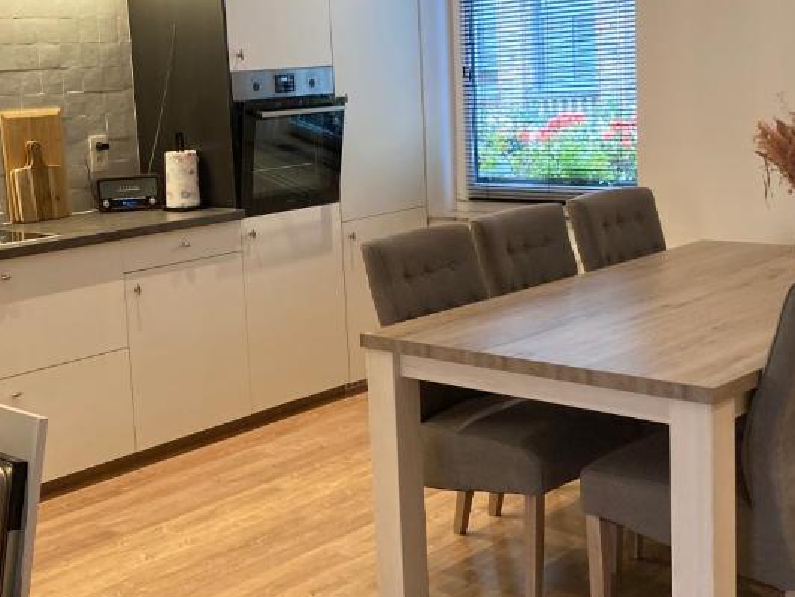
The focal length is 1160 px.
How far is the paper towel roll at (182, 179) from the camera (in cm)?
452.0
